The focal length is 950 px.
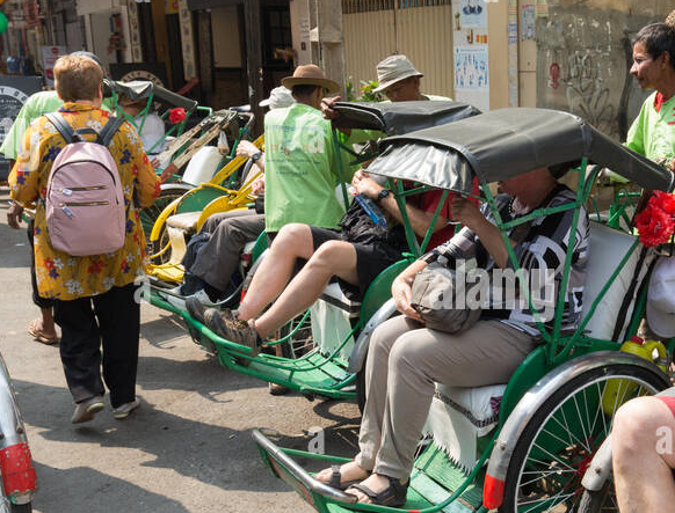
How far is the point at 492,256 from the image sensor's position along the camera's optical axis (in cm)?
373

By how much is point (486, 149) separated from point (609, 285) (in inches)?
31.7

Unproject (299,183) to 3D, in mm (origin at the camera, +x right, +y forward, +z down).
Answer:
(-204, 5740, -419)

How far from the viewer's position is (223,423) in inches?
218

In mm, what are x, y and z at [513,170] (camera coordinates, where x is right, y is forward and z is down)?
(637, 3424, -311)

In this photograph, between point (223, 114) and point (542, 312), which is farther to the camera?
point (223, 114)

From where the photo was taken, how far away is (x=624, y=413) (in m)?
2.67

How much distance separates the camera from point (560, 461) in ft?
11.6

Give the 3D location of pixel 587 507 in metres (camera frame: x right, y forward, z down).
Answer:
(0.81, 2.97, 0.82)

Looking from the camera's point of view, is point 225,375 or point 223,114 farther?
point 223,114

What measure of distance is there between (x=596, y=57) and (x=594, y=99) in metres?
0.44

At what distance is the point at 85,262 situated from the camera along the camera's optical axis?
5308 millimetres

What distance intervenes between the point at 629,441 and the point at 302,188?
3408 millimetres

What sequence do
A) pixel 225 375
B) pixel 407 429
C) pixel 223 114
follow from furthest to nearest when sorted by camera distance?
pixel 223 114 → pixel 225 375 → pixel 407 429

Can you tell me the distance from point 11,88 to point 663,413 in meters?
12.3

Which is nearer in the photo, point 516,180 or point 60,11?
point 516,180

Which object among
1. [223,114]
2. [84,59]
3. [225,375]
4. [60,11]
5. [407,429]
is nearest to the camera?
[407,429]

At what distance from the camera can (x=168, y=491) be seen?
4680mm

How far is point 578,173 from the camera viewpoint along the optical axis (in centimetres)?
383

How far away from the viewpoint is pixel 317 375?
16.5ft

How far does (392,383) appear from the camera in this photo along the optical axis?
3.62 m

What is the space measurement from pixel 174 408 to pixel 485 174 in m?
3.14

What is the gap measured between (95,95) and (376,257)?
5.74 ft
